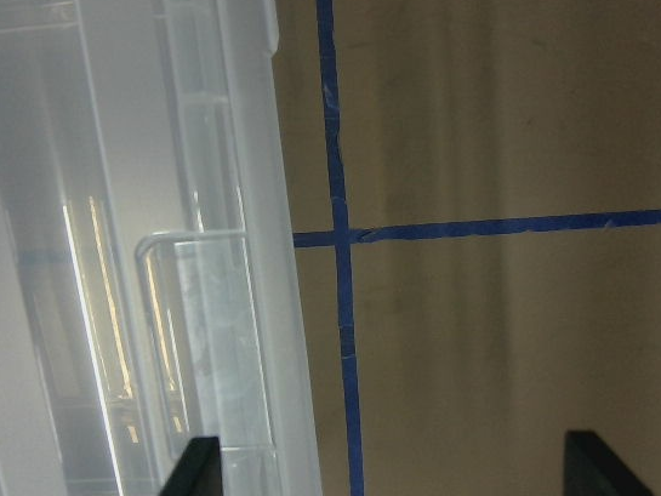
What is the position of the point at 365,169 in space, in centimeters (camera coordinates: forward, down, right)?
(36.2, -5.1, 2.3)

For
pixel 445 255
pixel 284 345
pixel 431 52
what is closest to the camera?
pixel 284 345

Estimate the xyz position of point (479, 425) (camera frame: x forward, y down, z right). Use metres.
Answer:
(0.398, 0.126, 0.106)

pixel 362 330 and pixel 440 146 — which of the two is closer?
pixel 440 146

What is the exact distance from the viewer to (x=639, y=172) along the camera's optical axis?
0.36 m

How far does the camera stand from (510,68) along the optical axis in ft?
1.14

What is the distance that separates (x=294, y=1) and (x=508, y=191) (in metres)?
0.18

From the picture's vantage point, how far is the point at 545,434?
15.68 inches

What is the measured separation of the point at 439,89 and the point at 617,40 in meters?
0.11

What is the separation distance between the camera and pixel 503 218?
366 millimetres

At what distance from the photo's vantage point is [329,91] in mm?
353

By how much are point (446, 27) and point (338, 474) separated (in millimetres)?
314

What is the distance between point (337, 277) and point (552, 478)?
21.7cm

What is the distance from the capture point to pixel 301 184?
0.36 meters

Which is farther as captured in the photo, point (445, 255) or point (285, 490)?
point (445, 255)

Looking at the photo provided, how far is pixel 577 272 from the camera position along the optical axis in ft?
1.22

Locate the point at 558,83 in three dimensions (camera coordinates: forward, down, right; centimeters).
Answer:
(34.7, -10.3, 14.2)

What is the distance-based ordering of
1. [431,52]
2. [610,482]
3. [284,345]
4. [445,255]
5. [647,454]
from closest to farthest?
[610,482] → [284,345] → [431,52] → [445,255] → [647,454]

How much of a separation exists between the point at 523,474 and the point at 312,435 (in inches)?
10.33

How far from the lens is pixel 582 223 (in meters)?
0.36

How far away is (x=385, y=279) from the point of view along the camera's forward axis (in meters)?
0.38

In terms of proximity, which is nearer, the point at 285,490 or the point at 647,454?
the point at 285,490

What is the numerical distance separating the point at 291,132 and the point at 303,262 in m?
0.09
